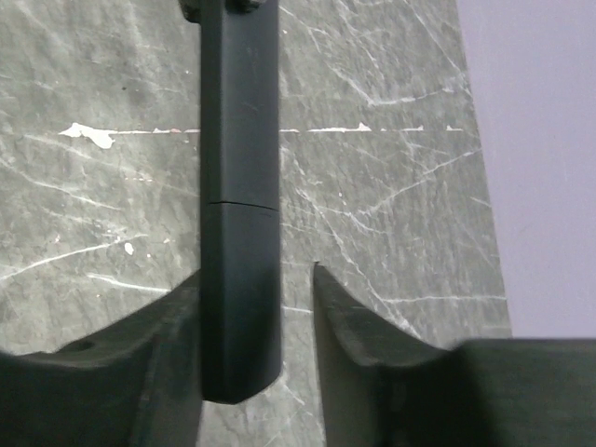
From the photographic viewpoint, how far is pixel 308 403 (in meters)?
0.378

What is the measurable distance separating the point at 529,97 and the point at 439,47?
150 millimetres

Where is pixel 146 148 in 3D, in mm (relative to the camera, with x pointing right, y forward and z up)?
(-114, 299, 57)

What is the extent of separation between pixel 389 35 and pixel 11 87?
43.5 centimetres

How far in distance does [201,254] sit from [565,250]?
2.078 feet

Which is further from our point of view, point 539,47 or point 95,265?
point 539,47

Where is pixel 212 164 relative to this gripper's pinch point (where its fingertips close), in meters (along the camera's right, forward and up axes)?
(-0.011, -0.037, 0.035)

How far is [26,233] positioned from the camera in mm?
243

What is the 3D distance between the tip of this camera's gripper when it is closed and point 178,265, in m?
0.178

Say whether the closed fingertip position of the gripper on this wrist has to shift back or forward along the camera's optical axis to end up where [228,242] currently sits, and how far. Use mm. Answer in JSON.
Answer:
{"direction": "back", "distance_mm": 37}

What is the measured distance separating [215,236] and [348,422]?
6.3 centimetres

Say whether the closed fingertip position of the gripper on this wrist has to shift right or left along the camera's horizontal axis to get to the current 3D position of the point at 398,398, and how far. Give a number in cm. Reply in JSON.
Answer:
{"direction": "right", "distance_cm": 2.5}

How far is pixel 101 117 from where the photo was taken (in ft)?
0.916

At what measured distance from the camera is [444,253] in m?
0.555

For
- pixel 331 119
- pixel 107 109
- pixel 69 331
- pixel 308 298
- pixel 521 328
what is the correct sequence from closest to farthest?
pixel 69 331
pixel 107 109
pixel 308 298
pixel 331 119
pixel 521 328

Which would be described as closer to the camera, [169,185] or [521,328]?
[169,185]

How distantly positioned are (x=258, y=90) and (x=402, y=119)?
434mm

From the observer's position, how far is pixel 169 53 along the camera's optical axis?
31.9cm

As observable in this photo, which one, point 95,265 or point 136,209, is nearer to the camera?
point 95,265

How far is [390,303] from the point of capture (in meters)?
0.470

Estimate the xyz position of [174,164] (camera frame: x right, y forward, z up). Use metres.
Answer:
(-0.097, 0.312, 0.046)

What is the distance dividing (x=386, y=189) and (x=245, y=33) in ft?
1.265

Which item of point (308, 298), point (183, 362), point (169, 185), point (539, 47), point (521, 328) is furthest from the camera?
point (521, 328)

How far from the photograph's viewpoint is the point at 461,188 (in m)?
0.602

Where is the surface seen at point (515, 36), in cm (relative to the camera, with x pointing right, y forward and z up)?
(31.8, 60.0, 27.3)

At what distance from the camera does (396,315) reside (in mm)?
475

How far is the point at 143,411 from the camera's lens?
0.066 metres
